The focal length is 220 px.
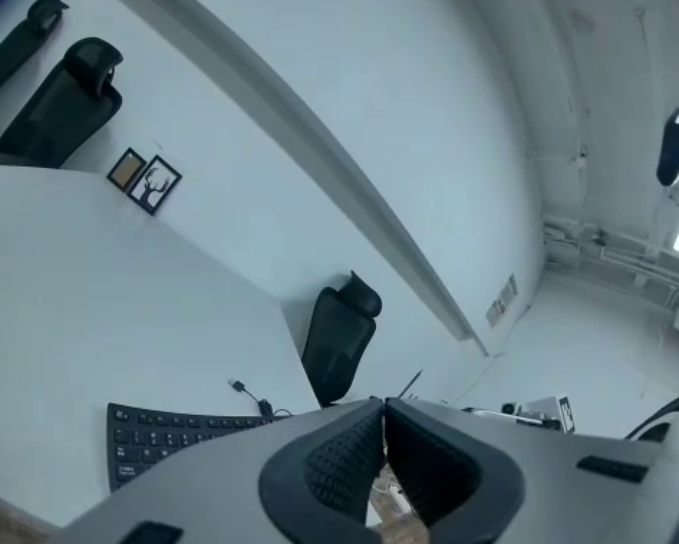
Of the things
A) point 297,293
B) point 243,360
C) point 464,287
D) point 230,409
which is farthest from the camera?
point 464,287

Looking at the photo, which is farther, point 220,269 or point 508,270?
point 508,270

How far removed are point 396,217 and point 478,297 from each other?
1.14 m

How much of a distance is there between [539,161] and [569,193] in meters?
0.42

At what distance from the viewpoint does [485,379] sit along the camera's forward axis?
6.418 ft

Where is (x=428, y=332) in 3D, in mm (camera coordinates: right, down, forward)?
(733, 499, 1648)

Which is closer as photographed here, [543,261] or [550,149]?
[550,149]

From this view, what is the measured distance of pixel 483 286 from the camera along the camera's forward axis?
1582 mm

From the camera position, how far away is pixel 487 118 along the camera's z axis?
1126 mm

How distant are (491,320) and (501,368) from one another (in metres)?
0.70

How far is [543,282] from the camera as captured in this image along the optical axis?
2.08m

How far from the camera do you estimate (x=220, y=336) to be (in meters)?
0.51

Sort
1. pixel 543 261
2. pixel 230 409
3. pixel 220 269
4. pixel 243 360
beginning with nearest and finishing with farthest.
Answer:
pixel 230 409
pixel 243 360
pixel 220 269
pixel 543 261

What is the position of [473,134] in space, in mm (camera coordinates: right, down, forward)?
(802, -923, 1126)

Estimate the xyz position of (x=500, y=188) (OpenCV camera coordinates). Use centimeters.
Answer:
(119.1, -68.8, 134.9)

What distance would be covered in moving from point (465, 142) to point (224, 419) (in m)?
1.63

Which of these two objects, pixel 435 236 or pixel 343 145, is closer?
pixel 343 145

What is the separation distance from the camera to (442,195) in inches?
46.04

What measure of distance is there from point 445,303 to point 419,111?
137.4 centimetres

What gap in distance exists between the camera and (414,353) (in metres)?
1.65

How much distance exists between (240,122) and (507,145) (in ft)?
5.75

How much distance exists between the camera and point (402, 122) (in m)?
0.96

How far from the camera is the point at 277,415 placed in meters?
0.35
